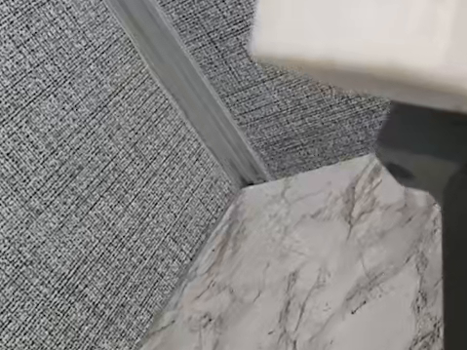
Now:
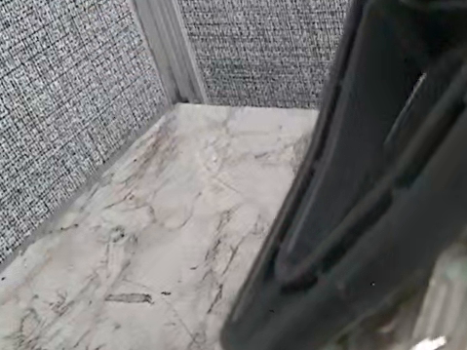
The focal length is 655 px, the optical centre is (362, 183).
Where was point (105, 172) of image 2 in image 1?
[192, 267]
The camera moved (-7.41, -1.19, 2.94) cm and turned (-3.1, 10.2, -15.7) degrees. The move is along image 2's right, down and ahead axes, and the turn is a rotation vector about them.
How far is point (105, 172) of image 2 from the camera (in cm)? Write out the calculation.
Match in image 1: (192, 267)
Lens distortion: small, but non-square pixels can throw off triangulation
Depth ≈ 69.5 cm
